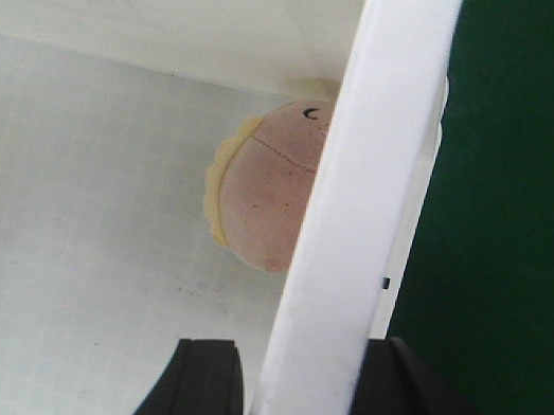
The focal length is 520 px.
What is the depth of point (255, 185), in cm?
27.1
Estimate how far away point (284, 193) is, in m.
0.264
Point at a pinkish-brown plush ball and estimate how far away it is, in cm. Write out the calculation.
Pixel: (262, 175)
Edges: (238, 256), (281, 107)
Size in the image = √((281 - 238)² + (256 - 107)²) = 155 px
Real size ≈ 8.3 cm
Depth = focal length · real size / size in the image = 520 · 8.3 / 155 = 27.8 cm
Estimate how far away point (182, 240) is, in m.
0.342
